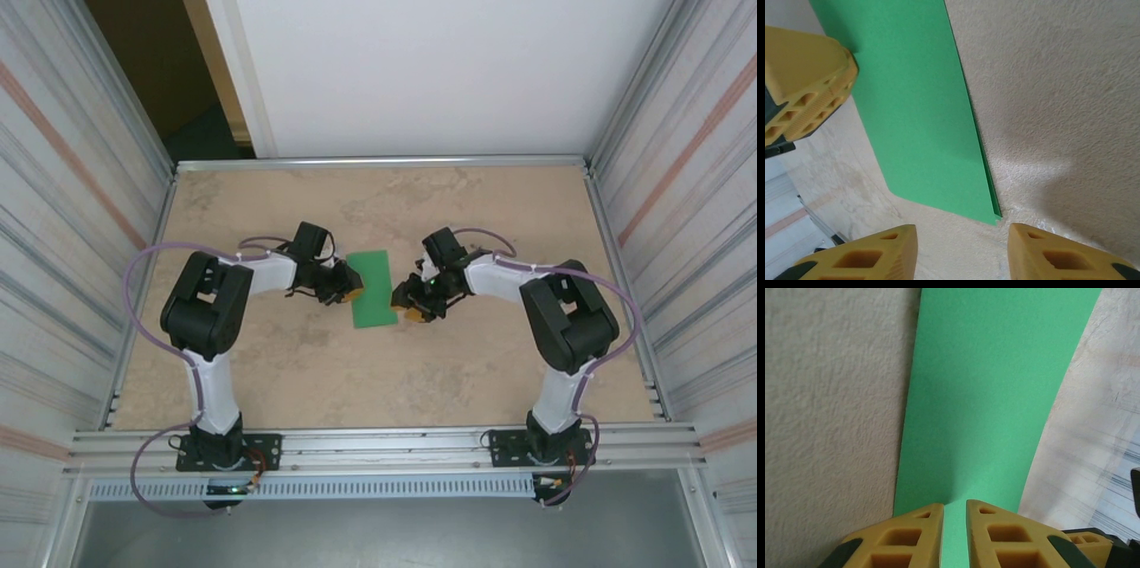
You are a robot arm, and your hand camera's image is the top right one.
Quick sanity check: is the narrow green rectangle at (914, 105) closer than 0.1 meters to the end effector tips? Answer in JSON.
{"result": true}
